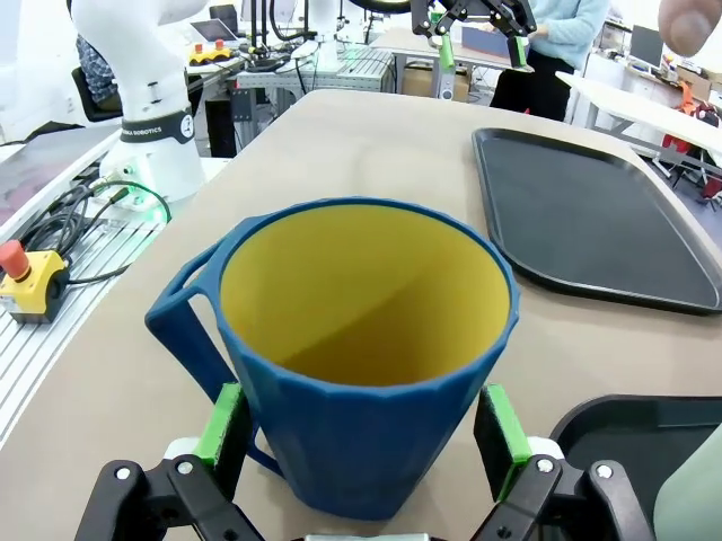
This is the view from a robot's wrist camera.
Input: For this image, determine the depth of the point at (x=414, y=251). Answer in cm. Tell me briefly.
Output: Somewhere near 13.6 cm.
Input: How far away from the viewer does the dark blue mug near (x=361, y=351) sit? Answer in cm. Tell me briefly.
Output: 16.6 cm.
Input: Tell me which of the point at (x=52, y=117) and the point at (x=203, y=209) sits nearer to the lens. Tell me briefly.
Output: The point at (x=203, y=209) sits closer.
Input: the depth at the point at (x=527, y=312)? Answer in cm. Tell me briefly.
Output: 26.6 cm, roughly.
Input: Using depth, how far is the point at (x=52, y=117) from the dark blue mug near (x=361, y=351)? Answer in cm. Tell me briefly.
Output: I'd say 329.6 cm.
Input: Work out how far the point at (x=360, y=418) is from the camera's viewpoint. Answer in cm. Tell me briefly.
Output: Somewhere near 8.1 cm.
